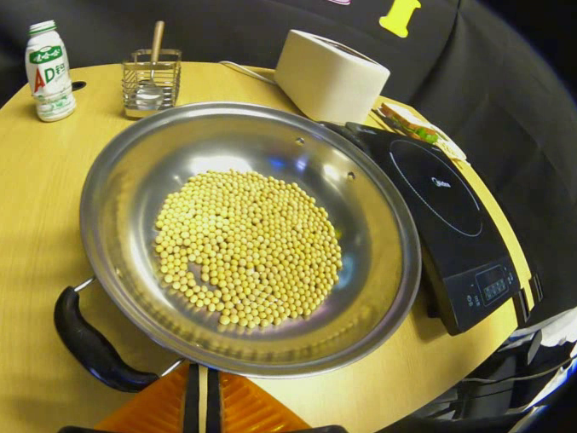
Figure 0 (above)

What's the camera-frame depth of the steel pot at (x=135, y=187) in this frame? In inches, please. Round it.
8 inches

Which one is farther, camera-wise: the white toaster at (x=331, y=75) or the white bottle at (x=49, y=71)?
the white toaster

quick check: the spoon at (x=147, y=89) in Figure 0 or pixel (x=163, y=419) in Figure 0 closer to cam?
pixel (x=163, y=419) in Figure 0

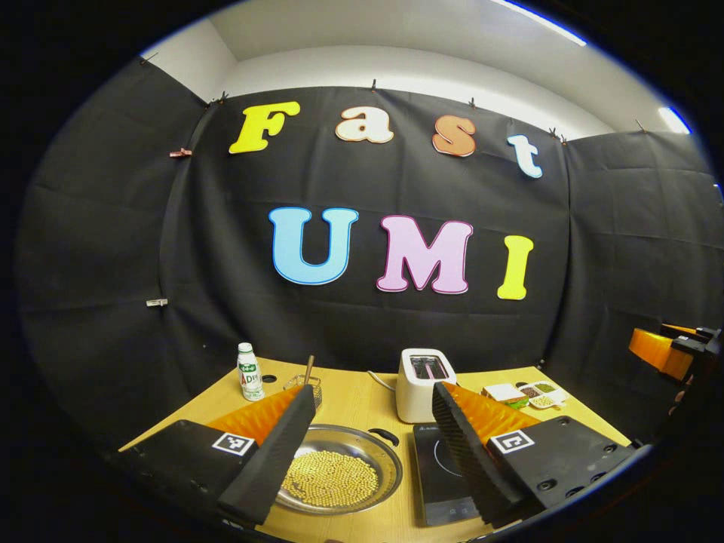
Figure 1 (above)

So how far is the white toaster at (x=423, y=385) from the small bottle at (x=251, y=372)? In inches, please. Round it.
17 inches

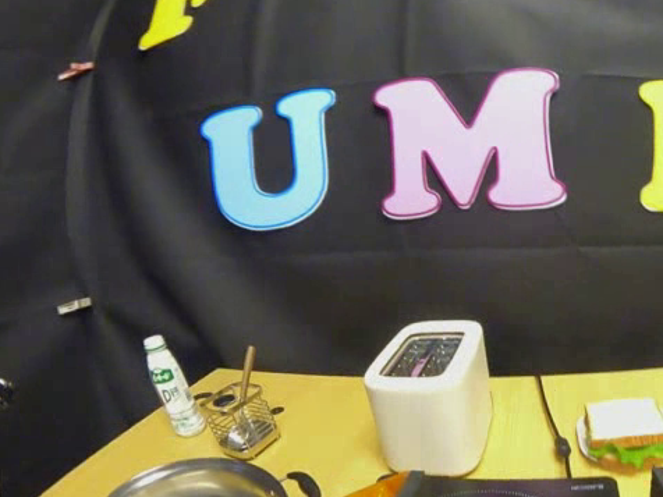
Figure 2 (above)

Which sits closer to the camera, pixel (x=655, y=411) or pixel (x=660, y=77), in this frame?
pixel (x=655, y=411)

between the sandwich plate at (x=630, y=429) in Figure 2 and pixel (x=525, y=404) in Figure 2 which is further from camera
pixel (x=525, y=404) in Figure 2

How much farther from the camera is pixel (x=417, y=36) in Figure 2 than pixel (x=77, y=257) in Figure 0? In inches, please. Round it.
25 inches

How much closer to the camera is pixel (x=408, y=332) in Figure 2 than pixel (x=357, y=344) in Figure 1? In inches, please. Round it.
9 inches

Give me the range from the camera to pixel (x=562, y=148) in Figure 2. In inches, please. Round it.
29 inches

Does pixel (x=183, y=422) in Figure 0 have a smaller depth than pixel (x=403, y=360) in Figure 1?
yes

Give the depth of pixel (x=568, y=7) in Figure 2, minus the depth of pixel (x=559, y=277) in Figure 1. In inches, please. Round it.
-7 inches

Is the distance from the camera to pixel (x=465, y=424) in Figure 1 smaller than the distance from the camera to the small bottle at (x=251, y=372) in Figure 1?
yes

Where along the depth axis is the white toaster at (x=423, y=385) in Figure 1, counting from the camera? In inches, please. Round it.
19 inches

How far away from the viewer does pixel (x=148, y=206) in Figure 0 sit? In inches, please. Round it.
8 inches

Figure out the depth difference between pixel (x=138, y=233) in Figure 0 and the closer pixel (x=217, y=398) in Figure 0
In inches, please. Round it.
4 inches

